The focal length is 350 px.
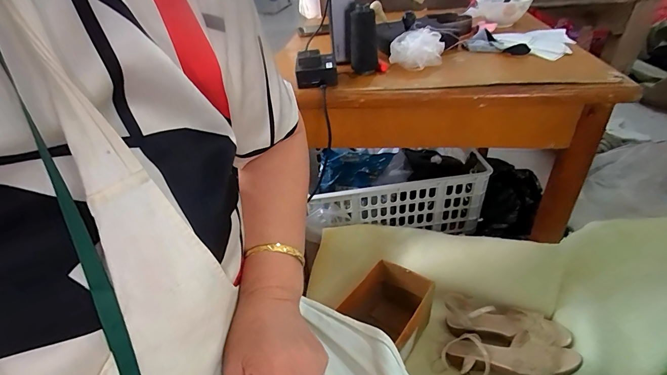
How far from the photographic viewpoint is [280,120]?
1.122 feet

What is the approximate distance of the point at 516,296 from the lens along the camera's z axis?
0.781m

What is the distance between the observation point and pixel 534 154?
98.0cm

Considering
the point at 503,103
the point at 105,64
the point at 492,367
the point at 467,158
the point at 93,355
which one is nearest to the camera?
the point at 105,64

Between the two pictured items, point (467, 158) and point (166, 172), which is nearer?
point (166, 172)

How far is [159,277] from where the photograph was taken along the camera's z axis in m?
0.190

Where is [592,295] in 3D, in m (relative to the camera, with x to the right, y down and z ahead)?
(0.722, 0.301, 0.970)

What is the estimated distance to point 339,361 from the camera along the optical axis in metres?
0.355

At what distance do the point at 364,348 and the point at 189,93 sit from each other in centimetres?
29.2

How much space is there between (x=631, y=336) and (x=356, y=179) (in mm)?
789

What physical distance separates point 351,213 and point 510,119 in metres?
0.455

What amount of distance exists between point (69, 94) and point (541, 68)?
70.3 cm

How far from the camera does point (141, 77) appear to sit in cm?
17.3

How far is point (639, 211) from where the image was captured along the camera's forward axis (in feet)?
3.411

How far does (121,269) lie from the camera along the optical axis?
174mm

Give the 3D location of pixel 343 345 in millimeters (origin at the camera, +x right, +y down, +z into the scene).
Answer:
(11, 166, 366)

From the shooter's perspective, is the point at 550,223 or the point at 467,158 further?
the point at 467,158

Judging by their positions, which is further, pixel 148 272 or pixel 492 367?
pixel 492 367

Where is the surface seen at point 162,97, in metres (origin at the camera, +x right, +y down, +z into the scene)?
(-0.092, -0.049, 0.188)

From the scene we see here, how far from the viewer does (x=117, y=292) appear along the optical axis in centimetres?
17.7

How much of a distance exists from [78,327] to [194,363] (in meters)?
0.081

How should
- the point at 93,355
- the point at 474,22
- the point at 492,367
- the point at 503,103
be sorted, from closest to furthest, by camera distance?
the point at 93,355 < the point at 503,103 < the point at 492,367 < the point at 474,22

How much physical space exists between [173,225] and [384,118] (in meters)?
0.471
